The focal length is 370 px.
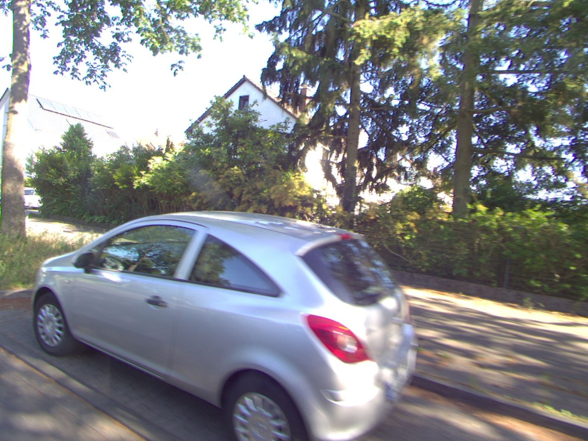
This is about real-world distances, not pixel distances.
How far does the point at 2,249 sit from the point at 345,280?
6397mm

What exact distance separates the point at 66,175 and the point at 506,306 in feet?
51.4

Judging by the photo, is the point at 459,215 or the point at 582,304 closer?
the point at 582,304

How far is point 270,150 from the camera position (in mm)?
11020

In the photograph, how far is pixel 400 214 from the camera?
10.5 m

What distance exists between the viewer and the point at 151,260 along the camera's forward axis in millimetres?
3298

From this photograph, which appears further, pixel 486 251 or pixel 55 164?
pixel 55 164

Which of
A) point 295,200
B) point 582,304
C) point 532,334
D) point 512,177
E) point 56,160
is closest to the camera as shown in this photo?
point 532,334

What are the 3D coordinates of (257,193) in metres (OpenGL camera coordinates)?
(-1.02, 0.73, -10.38)

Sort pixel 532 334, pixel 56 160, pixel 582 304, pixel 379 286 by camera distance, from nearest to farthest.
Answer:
pixel 379 286 < pixel 532 334 < pixel 582 304 < pixel 56 160

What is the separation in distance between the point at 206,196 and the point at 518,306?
27.4 feet

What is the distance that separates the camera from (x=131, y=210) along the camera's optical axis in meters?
14.0

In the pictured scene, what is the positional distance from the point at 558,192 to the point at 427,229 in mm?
3680

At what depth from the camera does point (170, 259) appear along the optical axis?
362 centimetres

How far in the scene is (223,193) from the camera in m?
11.0

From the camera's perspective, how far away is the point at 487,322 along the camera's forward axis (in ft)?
18.5

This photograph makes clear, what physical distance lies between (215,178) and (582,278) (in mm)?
9224

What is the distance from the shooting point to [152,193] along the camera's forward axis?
12.9m

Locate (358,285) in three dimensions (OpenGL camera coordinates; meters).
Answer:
(0.49, -0.48, -2.79)

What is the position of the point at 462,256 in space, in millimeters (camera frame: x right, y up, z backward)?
(3655, -763, -8057)

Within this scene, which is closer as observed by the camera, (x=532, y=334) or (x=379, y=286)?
(x=379, y=286)

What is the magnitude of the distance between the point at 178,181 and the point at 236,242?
9852 millimetres

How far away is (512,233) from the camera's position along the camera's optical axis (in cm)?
751
